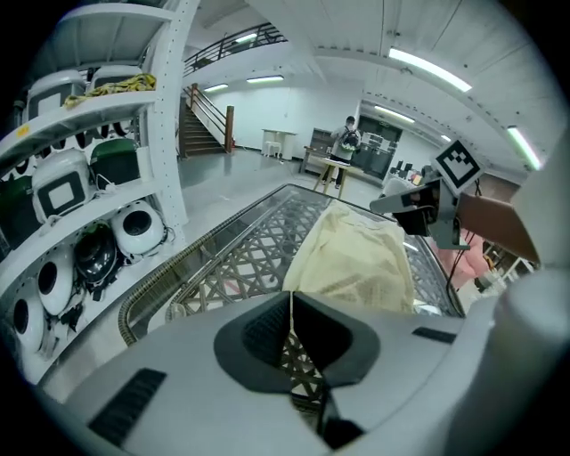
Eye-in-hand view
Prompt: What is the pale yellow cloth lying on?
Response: The pale yellow cloth is lying on a table with a lattice pattern.

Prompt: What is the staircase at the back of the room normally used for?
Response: A staircase is used for walking up or down between floors.

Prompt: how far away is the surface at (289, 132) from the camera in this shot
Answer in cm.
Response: 319.8 cm

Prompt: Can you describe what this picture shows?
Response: A wide-angle view from a gripper shows a cream-coloured cloth on a patterned table in a large indoor space, with shelves of equipment on the left and a person standing in the background.

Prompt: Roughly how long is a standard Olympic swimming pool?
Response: 50 metres

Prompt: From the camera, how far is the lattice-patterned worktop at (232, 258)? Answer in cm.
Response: 21.9 cm

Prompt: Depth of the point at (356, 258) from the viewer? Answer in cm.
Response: 24.2 cm

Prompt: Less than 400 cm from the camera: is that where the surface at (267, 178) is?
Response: Yes

